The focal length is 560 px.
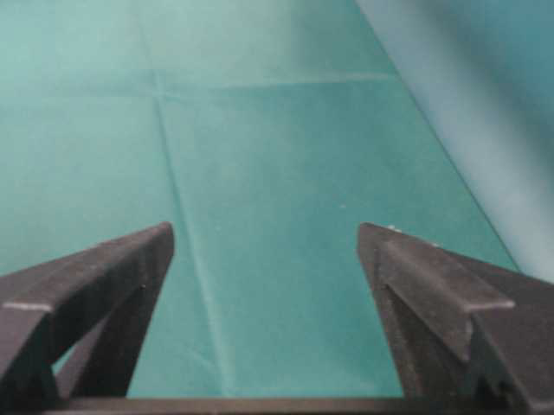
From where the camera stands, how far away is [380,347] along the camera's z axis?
12.94 inches

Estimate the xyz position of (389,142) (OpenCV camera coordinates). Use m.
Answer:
(0.092, -0.059, 0.449)

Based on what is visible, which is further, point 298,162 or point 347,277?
point 298,162

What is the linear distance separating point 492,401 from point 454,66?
1.398 feet

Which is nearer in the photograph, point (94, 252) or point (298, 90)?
point (94, 252)

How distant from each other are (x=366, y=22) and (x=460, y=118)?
0.165m

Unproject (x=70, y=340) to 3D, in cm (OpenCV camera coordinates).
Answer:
(-3.2, 2.0, 9.0)

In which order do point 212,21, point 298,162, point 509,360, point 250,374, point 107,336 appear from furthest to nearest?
point 212,21 > point 298,162 > point 250,374 > point 107,336 > point 509,360

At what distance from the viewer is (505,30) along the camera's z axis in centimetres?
43.8

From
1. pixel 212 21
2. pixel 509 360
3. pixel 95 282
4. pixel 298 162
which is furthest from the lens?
pixel 212 21

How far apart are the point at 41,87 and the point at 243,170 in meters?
0.166

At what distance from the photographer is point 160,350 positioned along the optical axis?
305 mm

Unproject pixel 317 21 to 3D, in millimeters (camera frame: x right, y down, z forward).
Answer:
(42, -190, 546)

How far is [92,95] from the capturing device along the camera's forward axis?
1.390 ft

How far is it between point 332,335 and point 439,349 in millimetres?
214

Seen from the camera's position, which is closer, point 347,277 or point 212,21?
point 347,277

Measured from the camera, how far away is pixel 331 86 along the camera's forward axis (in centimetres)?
48.4

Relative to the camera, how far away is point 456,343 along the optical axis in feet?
0.316

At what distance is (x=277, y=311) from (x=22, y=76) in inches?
10.51

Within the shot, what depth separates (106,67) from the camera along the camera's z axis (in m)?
0.448

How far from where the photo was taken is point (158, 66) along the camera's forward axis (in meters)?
0.461

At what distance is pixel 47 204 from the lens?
35.3 centimetres

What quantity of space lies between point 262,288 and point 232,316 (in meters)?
0.027
